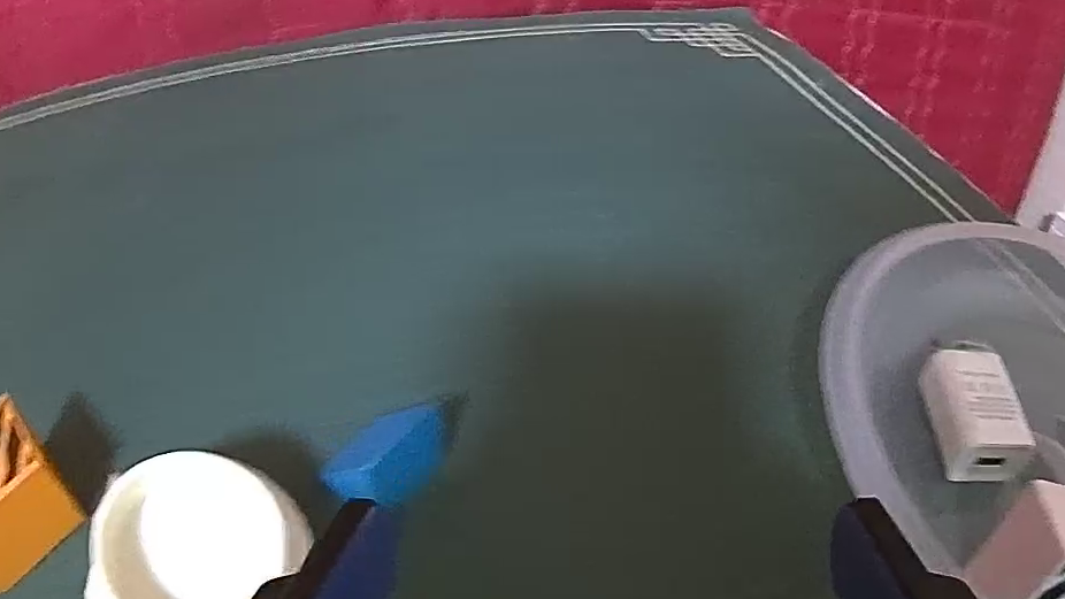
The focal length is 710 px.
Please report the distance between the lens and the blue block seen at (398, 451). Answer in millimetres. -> Somewhere near 181 mm.
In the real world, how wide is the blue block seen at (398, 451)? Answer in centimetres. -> My estimate is 2.3 cm.
